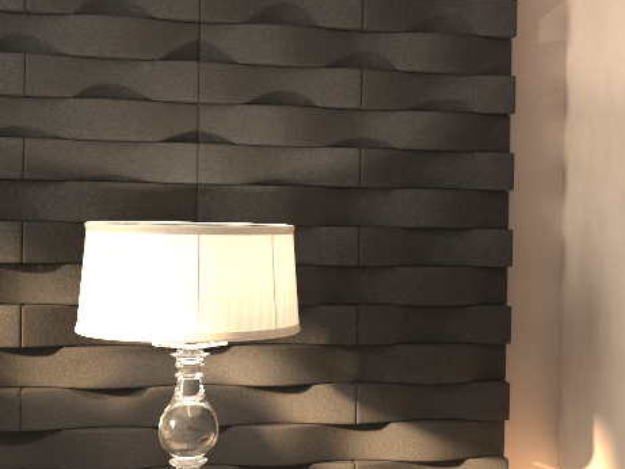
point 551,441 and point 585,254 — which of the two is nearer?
point 585,254

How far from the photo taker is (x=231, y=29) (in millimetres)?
2998

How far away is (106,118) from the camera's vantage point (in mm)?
2945

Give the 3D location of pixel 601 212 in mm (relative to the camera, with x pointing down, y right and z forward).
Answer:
(-54, 696, 2823)

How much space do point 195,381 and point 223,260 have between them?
0.33 metres

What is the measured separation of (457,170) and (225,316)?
0.92m

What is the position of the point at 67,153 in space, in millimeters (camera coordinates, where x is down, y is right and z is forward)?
(-193, -578, 2959)

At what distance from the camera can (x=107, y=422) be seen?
3.00 metres

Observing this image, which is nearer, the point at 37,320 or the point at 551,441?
the point at 37,320

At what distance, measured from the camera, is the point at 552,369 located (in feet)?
10.4

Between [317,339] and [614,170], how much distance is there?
0.86 metres

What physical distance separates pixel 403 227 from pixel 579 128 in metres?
0.52

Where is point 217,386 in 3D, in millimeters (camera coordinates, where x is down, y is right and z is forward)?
(375, -229, 3001)

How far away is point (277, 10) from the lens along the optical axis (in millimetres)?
3015

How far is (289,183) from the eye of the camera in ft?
9.94

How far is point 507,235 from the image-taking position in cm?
305

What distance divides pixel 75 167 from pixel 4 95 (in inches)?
9.3

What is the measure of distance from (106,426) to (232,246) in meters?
0.82

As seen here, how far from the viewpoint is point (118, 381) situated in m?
2.96

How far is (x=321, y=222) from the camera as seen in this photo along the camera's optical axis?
9.92 feet
